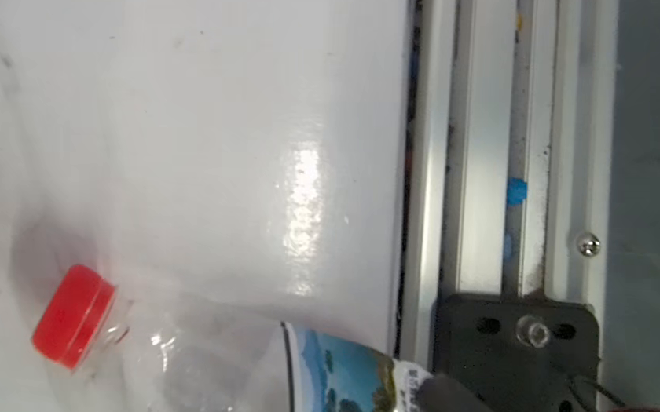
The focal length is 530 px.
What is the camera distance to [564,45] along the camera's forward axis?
10.91 inches

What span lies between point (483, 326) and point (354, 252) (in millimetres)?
62

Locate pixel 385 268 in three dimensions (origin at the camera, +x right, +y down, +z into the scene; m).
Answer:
(0.020, 0.024, 0.259)

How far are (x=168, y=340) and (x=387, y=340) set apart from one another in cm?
9.6

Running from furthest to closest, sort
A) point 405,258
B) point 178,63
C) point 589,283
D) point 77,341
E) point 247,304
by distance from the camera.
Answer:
point 589,283 > point 405,258 > point 247,304 > point 178,63 > point 77,341

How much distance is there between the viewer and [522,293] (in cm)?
28.5

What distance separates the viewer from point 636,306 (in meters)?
0.302

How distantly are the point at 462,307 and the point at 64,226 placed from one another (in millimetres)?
172

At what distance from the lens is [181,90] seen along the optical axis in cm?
21.5

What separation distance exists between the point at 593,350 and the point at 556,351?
1.7 centimetres

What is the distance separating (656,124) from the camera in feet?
0.977

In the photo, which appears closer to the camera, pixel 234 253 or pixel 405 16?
pixel 234 253

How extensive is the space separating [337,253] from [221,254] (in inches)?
2.01

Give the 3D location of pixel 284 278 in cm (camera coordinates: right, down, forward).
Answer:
(-2.1, 2.9, 24.1)

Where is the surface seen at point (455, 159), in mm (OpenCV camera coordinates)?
(52, -22, 270)

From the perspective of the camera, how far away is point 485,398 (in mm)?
271

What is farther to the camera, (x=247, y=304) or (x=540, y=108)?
(x=540, y=108)

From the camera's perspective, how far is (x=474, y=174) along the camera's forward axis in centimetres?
27.1

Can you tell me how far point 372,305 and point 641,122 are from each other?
0.149 metres

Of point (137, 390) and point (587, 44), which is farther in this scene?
point (587, 44)

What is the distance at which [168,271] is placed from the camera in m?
0.221

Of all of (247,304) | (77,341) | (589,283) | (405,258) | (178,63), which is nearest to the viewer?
(77,341)

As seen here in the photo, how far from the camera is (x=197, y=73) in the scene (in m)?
0.217
